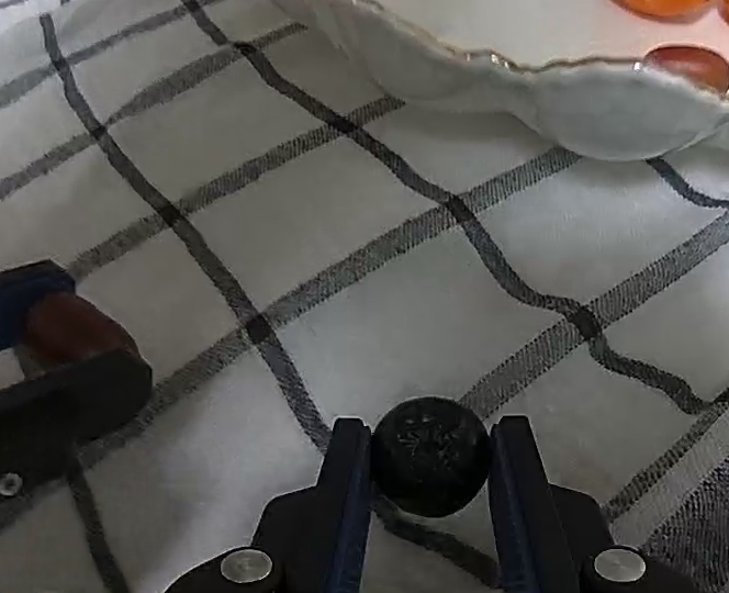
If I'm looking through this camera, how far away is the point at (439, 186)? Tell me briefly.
Estimated at 19.2 cm.
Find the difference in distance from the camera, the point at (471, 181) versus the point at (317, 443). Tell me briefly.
The point at (471, 181) is farther by 3.3 cm.
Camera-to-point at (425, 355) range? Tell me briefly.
16.4 cm from the camera.
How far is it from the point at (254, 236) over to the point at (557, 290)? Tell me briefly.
Just about 8.6 cm.
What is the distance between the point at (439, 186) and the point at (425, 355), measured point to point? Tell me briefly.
I'd say 5.4 cm.
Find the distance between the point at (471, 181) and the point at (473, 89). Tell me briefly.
4.4 cm
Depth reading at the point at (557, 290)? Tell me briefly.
Around 16.9 cm.
